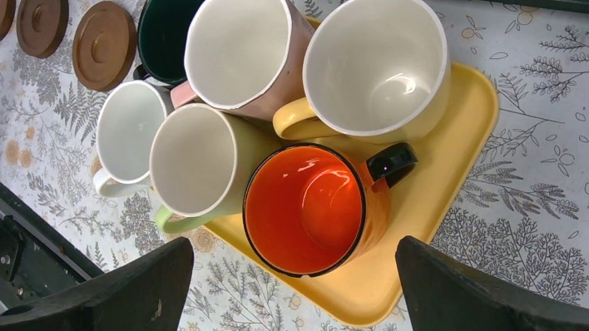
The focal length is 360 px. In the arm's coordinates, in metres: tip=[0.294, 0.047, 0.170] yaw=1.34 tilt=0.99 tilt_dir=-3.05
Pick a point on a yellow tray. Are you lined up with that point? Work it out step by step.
Yellow tray: pixel (355, 292)
Spot straight below the gripper: (362, 233)
Error right in the image ≈ -0.025 m
Error up in the image ≈ -0.053 m
Image right, in the arm's axes = (cos(yaw), sin(yaw)) = (cos(1.34), sin(1.34)) = (0.229, 0.973)
Image up, in the arm's axes = (-sin(yaw), cos(yaw)) = (-0.973, 0.229)
Move = error right × image right + error up × image up = -0.025 × (0.229, 0.973) + (-0.053) × (-0.973, 0.229) = (0.046, -0.036) m
Goal = tip + move = (0.294, 0.047) + (0.046, -0.036) = (0.340, 0.011) m
Distance to move = √(0.046² + (-0.036)²) = 0.058 m
Lined up (within 0.02 m)? 0.058 ≥ 0.02, so no
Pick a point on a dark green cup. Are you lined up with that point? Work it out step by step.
Dark green cup: pixel (159, 44)
Spot straight below the gripper: (362, 233)
Error right in the image ≈ -0.172 m
Error up in the image ≈ 0.160 m
Image right, in the arm's axes = (cos(yaw), sin(yaw)) = (cos(1.34), sin(1.34)) = (0.229, 0.973)
Image up, in the arm's axes = (-sin(yaw), cos(yaw)) = (-0.973, 0.229)
Move = error right × image right + error up × image up = -0.172 × (0.229, 0.973) + 0.160 × (-0.973, 0.229) = (-0.195, -0.131) m
Goal = tip + move = (0.294, 0.047) + (-0.195, -0.131) = (0.099, -0.084) m
Distance to move = √((-0.195)² + (-0.131)²) = 0.235 m
Lined up (within 0.02 m)? 0.235 ≥ 0.02, so no
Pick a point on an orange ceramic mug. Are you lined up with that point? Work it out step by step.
Orange ceramic mug: pixel (315, 200)
Spot straight below the gripper: (362, 233)
Error right in the image ≈ -0.057 m
Error up in the image ≈ 0.026 m
Image right, in the arm's axes = (cos(yaw), sin(yaw)) = (cos(1.34), sin(1.34)) = (0.229, 0.973)
Image up, in the arm's axes = (-sin(yaw), cos(yaw)) = (-0.973, 0.229)
Move = error right × image right + error up × image up = -0.057 × (0.229, 0.973) + 0.026 × (-0.973, 0.229) = (-0.038, -0.050) m
Goal = tip + move = (0.294, 0.047) + (-0.038, -0.050) = (0.256, -0.003) m
Distance to move = √((-0.038)² + (-0.050)²) = 0.063 m
Lined up (within 0.02 m)? 0.063 ≥ 0.02, so no
